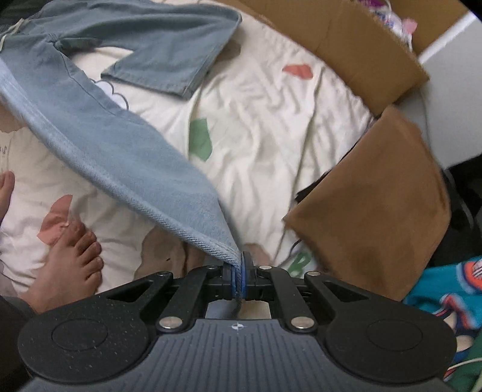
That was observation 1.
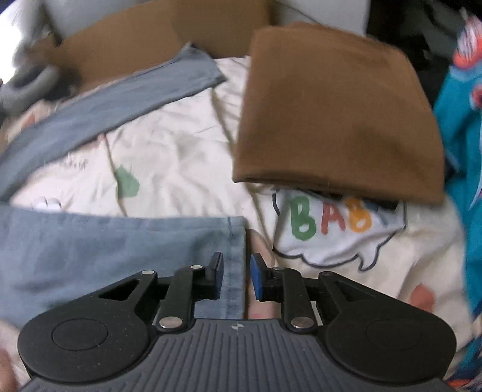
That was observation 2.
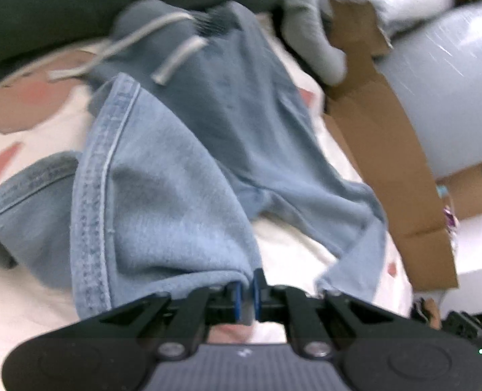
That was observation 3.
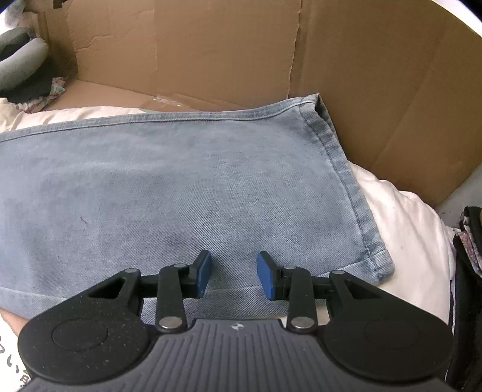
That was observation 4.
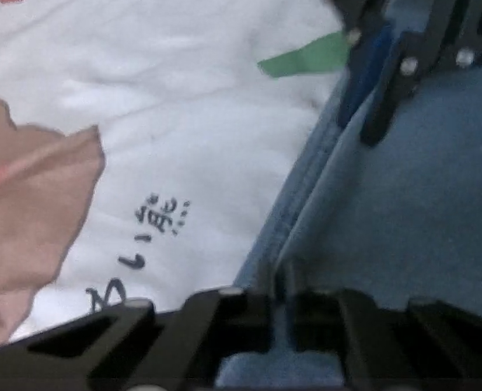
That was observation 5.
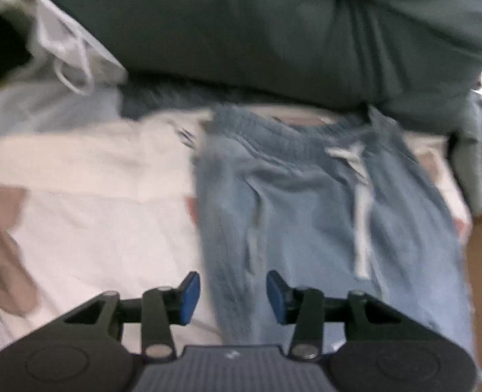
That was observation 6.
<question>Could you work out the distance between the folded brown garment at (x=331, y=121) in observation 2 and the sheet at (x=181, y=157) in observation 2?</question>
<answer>20.7cm</answer>
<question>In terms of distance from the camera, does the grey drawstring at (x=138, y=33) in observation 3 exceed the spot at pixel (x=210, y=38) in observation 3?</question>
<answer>No</answer>
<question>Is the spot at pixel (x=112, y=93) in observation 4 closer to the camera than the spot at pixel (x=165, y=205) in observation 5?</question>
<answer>No</answer>
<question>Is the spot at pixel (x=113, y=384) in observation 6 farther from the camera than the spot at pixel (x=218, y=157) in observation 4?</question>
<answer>No</answer>
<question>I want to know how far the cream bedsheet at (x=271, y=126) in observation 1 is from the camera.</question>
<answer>38.3cm</answer>
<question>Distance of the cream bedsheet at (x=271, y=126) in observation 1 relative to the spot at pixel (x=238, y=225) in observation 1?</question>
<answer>18.6cm</answer>
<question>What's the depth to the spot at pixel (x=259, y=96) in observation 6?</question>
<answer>32.8cm</answer>
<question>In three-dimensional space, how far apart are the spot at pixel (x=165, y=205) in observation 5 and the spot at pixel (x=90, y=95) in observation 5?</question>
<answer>9.4cm</answer>
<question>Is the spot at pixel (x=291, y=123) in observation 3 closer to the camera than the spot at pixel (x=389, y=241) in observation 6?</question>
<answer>No</answer>
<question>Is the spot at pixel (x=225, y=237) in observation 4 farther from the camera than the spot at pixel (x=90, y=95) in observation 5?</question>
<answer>No</answer>
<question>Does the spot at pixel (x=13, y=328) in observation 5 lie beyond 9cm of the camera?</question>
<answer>Yes</answer>
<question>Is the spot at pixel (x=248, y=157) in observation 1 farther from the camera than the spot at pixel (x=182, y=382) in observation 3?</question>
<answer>Yes</answer>
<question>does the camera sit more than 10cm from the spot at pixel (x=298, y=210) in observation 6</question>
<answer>Yes</answer>
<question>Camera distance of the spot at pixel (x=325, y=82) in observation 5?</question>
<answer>24.7cm</answer>
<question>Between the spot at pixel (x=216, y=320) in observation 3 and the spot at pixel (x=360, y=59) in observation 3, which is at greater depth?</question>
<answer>The spot at pixel (x=360, y=59) in observation 3</answer>
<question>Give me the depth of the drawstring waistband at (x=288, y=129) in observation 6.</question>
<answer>26.6cm</answer>
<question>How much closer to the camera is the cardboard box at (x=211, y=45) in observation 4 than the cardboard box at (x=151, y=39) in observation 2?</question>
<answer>25.7cm</answer>
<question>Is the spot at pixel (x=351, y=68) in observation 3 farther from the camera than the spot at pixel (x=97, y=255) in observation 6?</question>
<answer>Yes</answer>
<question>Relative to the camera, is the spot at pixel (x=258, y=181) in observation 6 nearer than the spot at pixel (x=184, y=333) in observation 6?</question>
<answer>No</answer>
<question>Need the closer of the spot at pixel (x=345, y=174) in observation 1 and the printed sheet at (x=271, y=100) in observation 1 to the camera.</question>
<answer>The spot at pixel (x=345, y=174) in observation 1</answer>
